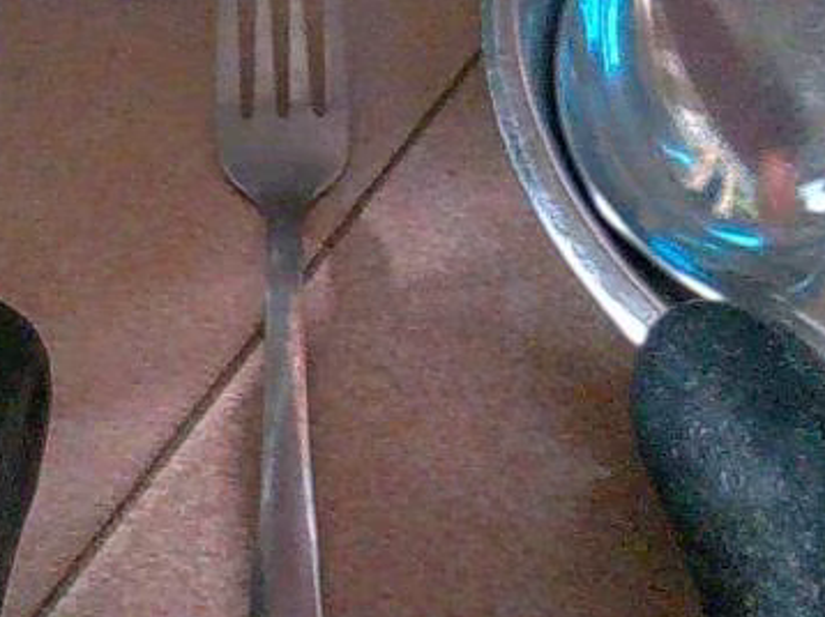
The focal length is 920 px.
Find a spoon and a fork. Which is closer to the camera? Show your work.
Spoon: at (671, 155), depth: about 12.2 cm
Fork: at (282, 155), depth: about 15.6 cm
Depths: 12.2 < 15.6
Closer: spoon
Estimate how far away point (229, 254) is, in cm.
14.7
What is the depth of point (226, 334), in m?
0.136
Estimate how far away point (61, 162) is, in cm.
16.6
